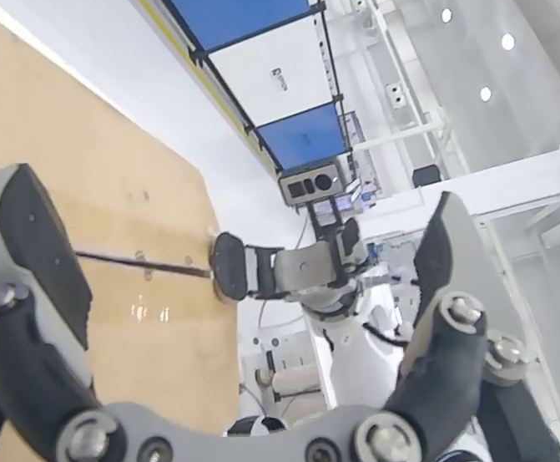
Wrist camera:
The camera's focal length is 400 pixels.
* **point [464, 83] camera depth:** 7.43 m
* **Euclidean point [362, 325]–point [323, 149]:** 4.97 m
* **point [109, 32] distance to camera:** 1.90 m
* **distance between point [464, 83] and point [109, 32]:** 7.24 m
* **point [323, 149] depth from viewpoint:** 5.24 m
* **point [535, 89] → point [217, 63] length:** 6.12 m
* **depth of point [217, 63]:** 3.29 m
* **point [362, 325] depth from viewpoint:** 0.44 m
